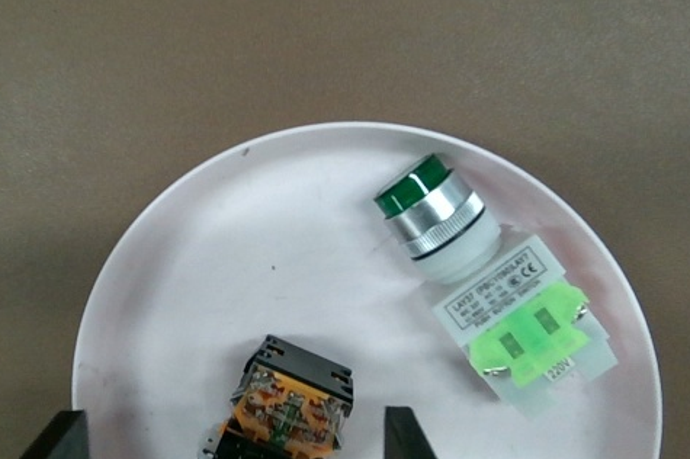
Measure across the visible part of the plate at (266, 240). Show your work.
True size ≈ 17.7 cm
Edge pixels: (72, 373), (636, 303)
Size in the image = sqrt((636 - 72)^2 + (373 - 303)^2) = 568 px
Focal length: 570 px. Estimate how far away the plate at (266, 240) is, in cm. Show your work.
Depth = focal length * true size / size in the image = 570 * 17.7 / 568 = 17.8 cm
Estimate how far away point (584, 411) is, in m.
0.182
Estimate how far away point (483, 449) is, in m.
0.190
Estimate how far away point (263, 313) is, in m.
0.196
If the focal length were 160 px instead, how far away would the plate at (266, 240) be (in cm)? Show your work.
Depth = focal length * true size / size in the image = 160 * 17.7 / 568 = 5.0 cm
